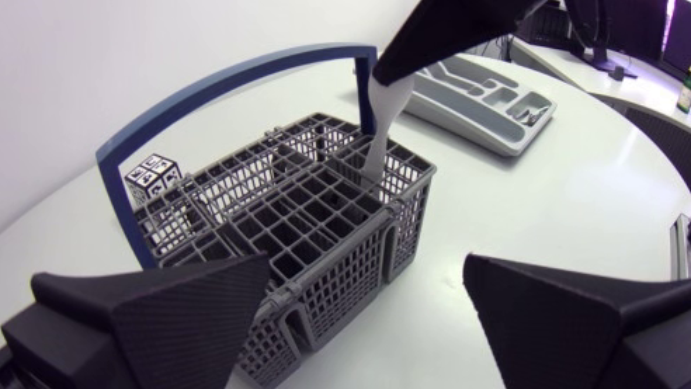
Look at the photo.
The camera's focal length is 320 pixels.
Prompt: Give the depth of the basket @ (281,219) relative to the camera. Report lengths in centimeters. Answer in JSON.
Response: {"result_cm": 21.0}

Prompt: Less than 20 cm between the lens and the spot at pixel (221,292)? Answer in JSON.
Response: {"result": true}

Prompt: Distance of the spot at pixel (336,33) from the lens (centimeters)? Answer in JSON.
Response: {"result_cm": 81.5}

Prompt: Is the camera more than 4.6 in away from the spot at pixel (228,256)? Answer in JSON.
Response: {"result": true}

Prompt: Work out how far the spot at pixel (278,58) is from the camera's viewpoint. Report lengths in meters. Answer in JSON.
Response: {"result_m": 0.173}

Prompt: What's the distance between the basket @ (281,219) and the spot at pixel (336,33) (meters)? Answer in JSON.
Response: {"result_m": 0.767}

